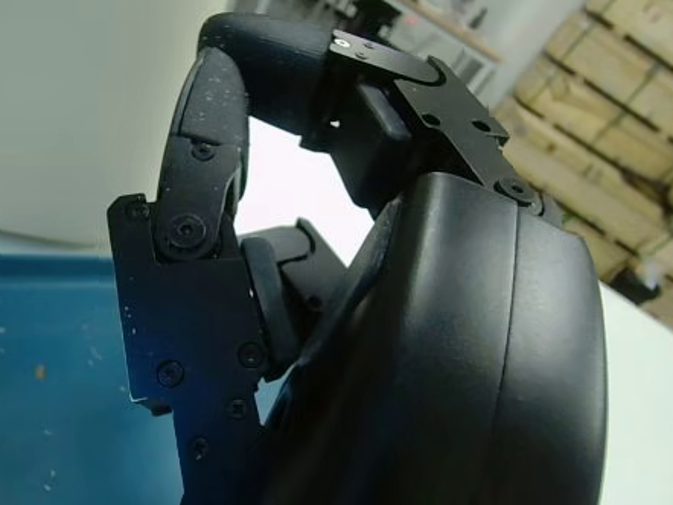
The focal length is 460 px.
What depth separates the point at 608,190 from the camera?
2.973 meters

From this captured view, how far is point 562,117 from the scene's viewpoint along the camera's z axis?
2.929m

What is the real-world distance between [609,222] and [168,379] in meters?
3.439

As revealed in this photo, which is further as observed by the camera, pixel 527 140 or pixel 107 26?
pixel 527 140

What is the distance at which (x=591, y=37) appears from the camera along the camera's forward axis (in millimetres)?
2700

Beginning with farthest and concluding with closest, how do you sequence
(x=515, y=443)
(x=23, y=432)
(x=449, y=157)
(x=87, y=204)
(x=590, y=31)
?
(x=590, y=31) → (x=87, y=204) → (x=23, y=432) → (x=449, y=157) → (x=515, y=443)

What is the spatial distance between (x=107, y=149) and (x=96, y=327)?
0.261 feet

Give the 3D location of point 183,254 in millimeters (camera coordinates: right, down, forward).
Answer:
(-25, 0, 73)

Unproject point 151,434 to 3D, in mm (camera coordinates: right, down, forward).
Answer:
(-76, 75, 177)

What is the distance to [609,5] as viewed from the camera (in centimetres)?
260.6

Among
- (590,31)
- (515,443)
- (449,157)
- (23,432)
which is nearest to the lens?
(515,443)

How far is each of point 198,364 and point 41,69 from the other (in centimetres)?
15.9

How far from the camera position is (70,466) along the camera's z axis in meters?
0.156

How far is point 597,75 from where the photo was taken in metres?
2.770

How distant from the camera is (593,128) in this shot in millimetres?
2902

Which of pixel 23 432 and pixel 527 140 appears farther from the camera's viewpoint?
pixel 527 140

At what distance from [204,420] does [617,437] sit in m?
0.427

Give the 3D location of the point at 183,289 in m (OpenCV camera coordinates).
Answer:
(-0.025, 0.006, 0.072)

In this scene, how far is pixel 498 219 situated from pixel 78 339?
0.604 ft

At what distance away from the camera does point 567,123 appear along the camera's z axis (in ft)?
9.633

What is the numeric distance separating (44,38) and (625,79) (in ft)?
10.404

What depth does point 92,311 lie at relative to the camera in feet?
0.658

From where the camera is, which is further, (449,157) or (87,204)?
(87,204)
